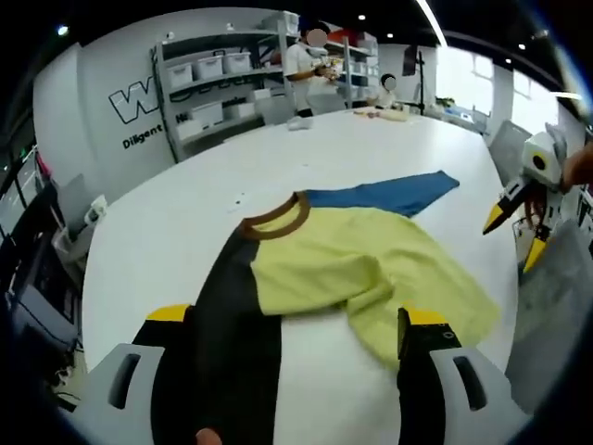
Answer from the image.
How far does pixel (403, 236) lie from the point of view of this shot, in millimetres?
291 millimetres from the camera.
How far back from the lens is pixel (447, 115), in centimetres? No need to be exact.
Looks like 209 centimetres.
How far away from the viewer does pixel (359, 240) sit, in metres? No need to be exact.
Pixel (359, 240) sits about 0.30 metres away.
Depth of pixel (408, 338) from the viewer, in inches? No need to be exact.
It's 3 inches away.
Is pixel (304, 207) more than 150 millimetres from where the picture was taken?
yes
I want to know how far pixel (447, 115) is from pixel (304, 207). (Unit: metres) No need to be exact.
Looks like 3.33 metres.
